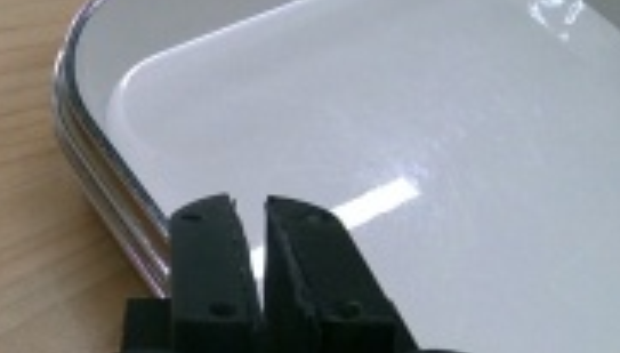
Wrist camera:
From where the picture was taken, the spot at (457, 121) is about 19 cm away.
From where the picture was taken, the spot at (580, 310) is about 17 cm away.
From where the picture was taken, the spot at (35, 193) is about 15 cm away.
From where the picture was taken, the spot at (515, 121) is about 20 cm away.
